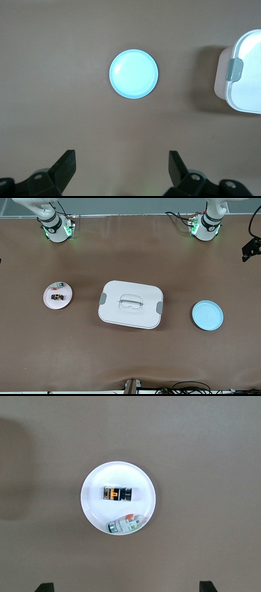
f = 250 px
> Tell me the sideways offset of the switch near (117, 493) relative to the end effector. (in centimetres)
4.5 left
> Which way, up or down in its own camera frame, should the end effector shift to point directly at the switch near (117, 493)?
up
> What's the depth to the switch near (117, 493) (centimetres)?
58.7
